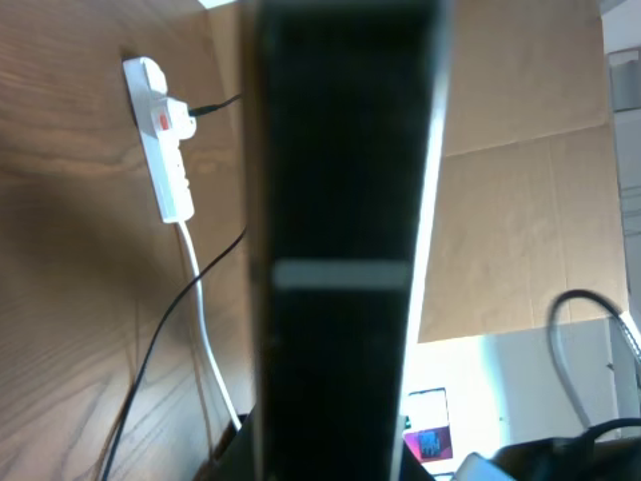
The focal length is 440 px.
(1) distance from camera to the surface at (598,55)? Reply in plain English.
Solution: From where the picture was taken, the surface at (598,55) is about 0.848 metres away.
(2) From this vantage point, how far off is the surface at (140,414)? Reply in plain English.
Solution: The z-distance from the camera to the surface at (140,414) is 0.439 metres.
(3) From the camera, how far is the surface at (124,303)? Reply in plain English.
Solution: The camera's distance to the surface at (124,303) comes out to 0.449 metres.
(4) Is the surface at (52,103) less than 0.21 metres out from the lens? (yes/no)
Solution: No.
